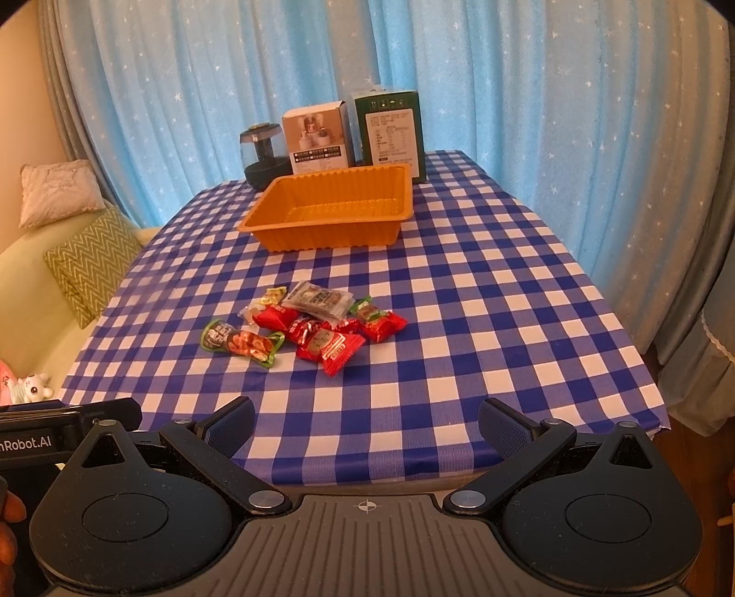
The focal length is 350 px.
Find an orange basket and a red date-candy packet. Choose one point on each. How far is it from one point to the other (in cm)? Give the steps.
Orange basket: at (353, 206), depth: about 64.1 cm
Red date-candy packet: at (276, 318), depth: about 39.3 cm
Gap in the image plane: about 22.9 cm
Depth gap = 64.1 - 39.3 = 24.8 cm
Straight-line distance = sqrt(gap in the image plane^2 + depth gap^2) = sqrt(22.9^2 + 24.8^2) = 33.8 cm
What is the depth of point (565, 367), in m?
0.315
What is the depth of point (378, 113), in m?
0.594
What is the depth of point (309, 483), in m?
0.263
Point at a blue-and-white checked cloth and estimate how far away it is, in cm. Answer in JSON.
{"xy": [506, 318], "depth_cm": 38.1}
